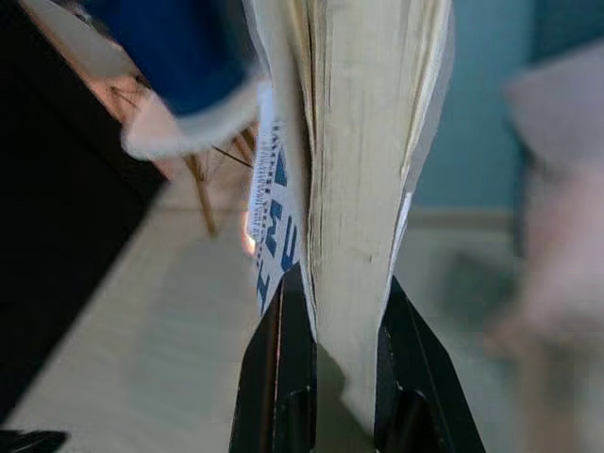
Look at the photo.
Ranking point (383, 17) and point (198, 68) by distance from the camera, which comes out farther?
Point (198, 68).
Point (306, 320) — depth?
7.6 cm.
Please give distance of point (389, 361) from point (383, 17).
5.9 cm.
